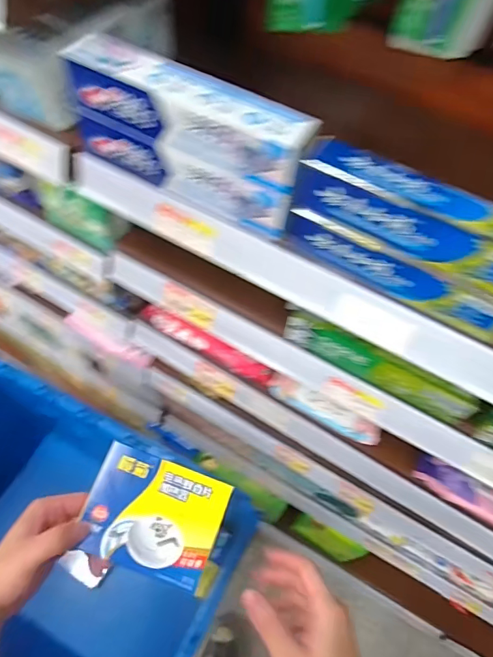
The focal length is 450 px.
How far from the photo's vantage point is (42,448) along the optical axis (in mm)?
1078

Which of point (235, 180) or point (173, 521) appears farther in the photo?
point (173, 521)

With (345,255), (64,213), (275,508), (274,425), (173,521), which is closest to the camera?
(345,255)

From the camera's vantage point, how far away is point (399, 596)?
4.479ft

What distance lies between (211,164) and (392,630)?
1.517 m

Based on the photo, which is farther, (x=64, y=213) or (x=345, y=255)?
(x=64, y=213)

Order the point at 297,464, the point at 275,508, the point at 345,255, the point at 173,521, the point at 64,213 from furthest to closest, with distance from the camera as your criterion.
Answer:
the point at 275,508 > the point at 297,464 > the point at 64,213 > the point at 173,521 > the point at 345,255

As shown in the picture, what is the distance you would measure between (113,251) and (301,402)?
0.333 metres

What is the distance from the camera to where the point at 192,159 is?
1.226 ft

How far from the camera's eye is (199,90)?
1.131ft

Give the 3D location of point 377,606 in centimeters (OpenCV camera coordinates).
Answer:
(40.3, 85.3, 137.2)

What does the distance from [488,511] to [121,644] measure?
0.769 meters

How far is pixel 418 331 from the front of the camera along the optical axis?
1.224 ft

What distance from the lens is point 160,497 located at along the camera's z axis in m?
0.440

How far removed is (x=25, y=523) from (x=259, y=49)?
613mm

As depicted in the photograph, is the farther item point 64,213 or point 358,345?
point 64,213

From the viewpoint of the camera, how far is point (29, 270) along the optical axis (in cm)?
79.9

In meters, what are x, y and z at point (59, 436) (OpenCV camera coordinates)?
(-0.457, 0.264, 1.094)

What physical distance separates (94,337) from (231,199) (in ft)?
2.164

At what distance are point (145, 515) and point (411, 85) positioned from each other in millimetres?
565

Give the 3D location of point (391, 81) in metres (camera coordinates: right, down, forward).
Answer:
(0.176, -0.299, 0.542)

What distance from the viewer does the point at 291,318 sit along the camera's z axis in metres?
0.490

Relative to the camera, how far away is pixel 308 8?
30.2 centimetres
